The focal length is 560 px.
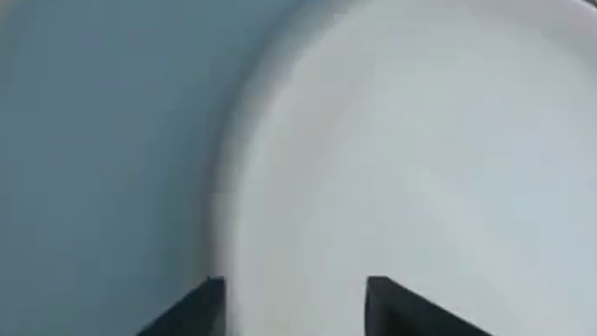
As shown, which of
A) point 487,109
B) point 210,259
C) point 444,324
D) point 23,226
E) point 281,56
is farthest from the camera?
point 487,109

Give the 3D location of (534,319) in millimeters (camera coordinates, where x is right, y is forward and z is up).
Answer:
(78, 192, -51)

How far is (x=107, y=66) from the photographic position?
0.524ft

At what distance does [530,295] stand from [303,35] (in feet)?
0.380

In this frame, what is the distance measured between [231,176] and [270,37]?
5.2 cm

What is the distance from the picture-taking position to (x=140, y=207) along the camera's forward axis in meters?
0.154

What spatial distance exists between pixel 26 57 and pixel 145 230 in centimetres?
5.9

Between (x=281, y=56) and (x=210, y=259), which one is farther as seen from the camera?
(x=281, y=56)

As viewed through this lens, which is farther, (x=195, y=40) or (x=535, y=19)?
(x=535, y=19)

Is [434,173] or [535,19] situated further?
[535,19]

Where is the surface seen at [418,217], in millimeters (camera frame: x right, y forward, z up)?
(38, 185, -16)

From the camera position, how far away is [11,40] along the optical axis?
152 mm

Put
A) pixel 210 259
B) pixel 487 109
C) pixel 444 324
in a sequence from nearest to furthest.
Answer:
pixel 444 324 < pixel 210 259 < pixel 487 109

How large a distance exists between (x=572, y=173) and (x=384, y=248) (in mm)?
81

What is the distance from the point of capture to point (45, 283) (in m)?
0.139

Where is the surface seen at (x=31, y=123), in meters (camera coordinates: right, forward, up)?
(-0.074, 0.148, 0.013)

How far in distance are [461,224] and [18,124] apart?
0.141m

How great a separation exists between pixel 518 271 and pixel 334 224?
0.069 m

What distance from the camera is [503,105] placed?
207mm

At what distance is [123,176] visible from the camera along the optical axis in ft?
0.505

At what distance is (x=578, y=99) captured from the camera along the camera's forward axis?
8.52 inches

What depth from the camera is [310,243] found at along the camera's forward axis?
166 millimetres

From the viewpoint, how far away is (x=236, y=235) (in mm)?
156
